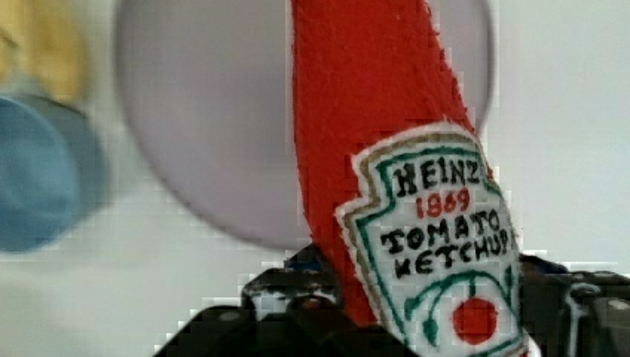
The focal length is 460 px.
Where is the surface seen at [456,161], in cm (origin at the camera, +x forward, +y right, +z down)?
(13.1, 3.9, -0.4)

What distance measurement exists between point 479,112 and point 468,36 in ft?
0.173

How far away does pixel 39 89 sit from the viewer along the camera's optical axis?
312mm

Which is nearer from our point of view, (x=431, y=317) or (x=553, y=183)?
(x=431, y=317)

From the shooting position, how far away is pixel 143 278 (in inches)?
13.09

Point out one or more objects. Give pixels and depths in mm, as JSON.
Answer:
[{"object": "plate", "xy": [207, 134], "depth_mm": 316}, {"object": "blue bowl", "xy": [37, 185], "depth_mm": 319}]

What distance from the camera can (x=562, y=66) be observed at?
0.324m

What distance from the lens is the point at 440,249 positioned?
0.128 m

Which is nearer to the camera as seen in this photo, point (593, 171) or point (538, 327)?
point (538, 327)

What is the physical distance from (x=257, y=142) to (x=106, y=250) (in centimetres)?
13.6

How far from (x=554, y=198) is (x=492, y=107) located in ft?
0.249

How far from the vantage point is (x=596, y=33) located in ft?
1.066

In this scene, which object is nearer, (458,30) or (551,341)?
(551,341)

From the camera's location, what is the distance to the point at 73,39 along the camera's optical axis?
314 mm

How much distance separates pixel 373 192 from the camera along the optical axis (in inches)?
5.00

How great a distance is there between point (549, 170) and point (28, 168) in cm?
36.0

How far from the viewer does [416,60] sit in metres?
0.130

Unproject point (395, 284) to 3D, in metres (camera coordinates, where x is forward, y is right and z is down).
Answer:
(0.127, 0.021, 0.030)
